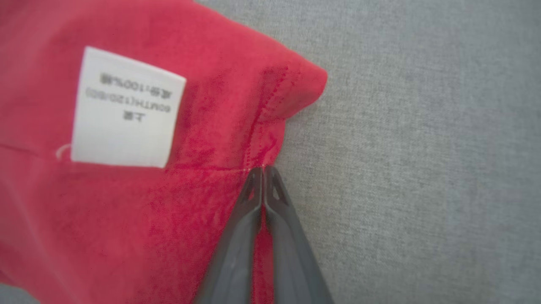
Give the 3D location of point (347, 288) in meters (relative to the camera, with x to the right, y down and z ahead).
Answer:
(0.034, 0.055, 0.091)

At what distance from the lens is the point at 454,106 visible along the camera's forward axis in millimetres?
104

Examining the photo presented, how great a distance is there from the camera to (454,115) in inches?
4.04

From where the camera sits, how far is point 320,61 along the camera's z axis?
4.60 inches

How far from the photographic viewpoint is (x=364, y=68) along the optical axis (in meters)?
0.113

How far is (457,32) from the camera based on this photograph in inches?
4.60

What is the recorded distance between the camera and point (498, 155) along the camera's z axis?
96mm

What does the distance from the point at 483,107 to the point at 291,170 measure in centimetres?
10.7

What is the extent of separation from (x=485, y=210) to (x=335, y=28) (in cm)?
12.5

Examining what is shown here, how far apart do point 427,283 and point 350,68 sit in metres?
0.113

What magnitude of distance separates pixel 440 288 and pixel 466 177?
0.053 metres

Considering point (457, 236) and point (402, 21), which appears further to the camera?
point (402, 21)

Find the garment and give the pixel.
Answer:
[127, 232]

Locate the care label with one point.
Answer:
[127, 108]

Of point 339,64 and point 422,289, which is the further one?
point 339,64

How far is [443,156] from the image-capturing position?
0.098 m

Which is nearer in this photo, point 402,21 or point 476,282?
point 476,282

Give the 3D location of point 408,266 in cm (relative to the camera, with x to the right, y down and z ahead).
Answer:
(6.2, 4.5, 9.0)

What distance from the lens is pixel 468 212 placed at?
0.092 meters
